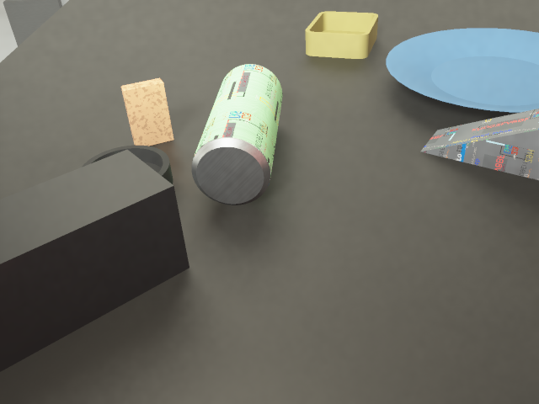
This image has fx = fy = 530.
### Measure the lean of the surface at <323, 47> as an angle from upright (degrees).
0°.

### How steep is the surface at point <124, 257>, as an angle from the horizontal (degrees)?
90°.

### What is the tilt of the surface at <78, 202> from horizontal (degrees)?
0°.

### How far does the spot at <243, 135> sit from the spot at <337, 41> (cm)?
28.0 centimetres.

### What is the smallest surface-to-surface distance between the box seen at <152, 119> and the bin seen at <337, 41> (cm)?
21.6 centimetres.

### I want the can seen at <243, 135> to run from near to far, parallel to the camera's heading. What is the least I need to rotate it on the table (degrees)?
7°.

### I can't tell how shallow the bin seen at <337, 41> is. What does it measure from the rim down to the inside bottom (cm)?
2.1 centimetres.

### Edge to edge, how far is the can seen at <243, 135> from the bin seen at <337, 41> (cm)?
15.5 centimetres.

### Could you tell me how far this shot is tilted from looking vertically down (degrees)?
54°.

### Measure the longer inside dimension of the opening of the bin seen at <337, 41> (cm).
7.2 centimetres.

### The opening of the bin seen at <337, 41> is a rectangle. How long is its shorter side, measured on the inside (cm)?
6.1 centimetres.

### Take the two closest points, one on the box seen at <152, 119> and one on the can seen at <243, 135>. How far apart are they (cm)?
3.8 centimetres.

